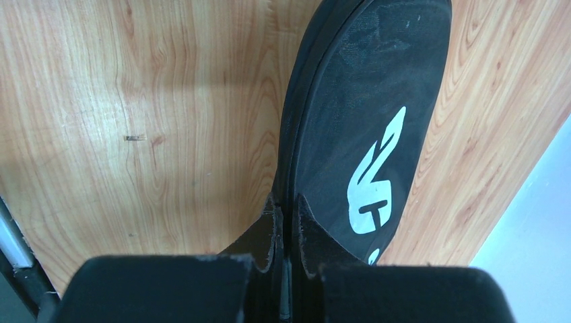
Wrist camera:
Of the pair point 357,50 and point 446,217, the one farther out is point 446,217.
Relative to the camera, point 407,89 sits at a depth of 21.0 centimeters.
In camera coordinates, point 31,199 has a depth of 17.5 centimeters.
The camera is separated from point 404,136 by 23.5 centimeters.
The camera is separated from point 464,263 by 66.0 centimeters.
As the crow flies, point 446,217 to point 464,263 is 27.5 centimeters.
